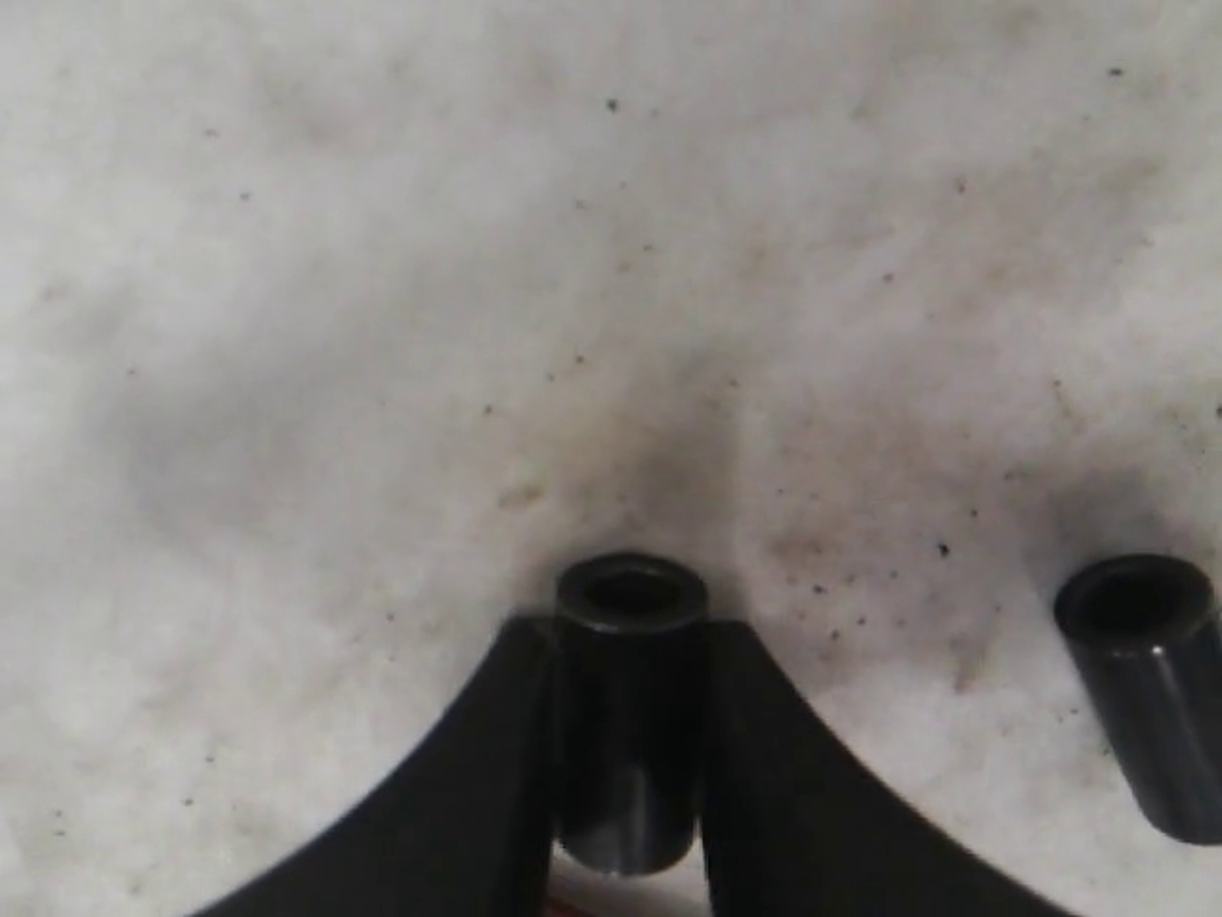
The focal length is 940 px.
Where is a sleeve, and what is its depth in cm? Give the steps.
Pixel: (632, 719)
Endpoints: (631, 552), (634, 875)
Apparent size = √((634 - 631)² + (875 - 552)²) = 323 px
Physical size ≈ 3.7 cm
Distance = focal length × physical size / apparent size = 940 × 3.7 / 323 = 10.8 cm
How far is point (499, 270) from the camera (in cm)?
10.4
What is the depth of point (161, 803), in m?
0.12
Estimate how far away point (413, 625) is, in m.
0.12
